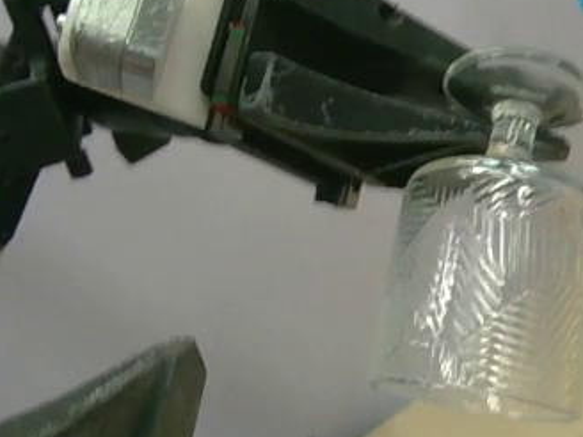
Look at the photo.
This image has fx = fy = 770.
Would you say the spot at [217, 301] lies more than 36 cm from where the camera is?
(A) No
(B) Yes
(B) Yes

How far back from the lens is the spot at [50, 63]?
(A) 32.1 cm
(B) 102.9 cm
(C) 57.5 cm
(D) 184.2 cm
(A) 32.1 cm

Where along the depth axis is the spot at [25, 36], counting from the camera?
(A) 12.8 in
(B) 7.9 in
(A) 12.8 in

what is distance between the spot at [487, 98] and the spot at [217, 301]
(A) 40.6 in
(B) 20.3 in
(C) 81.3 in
(B) 20.3 in

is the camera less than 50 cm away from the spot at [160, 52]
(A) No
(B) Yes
(B) Yes

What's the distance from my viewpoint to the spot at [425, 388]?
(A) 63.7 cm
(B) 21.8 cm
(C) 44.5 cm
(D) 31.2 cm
(B) 21.8 cm

